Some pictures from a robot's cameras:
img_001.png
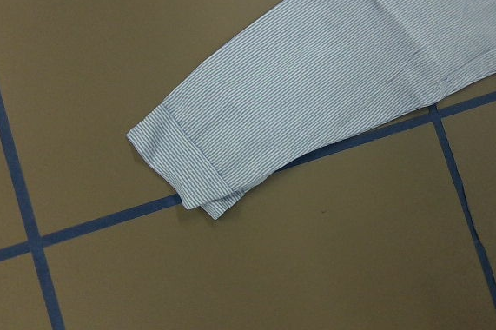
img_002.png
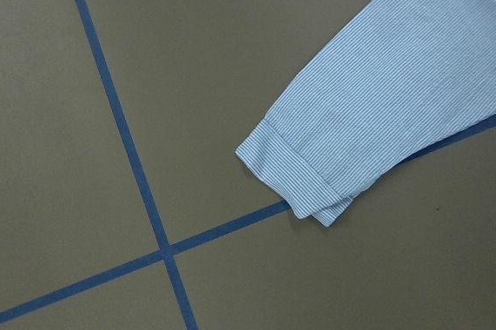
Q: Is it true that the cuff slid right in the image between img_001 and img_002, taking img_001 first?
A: yes
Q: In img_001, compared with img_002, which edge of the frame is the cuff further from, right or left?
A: right
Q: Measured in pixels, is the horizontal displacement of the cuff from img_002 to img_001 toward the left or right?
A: left
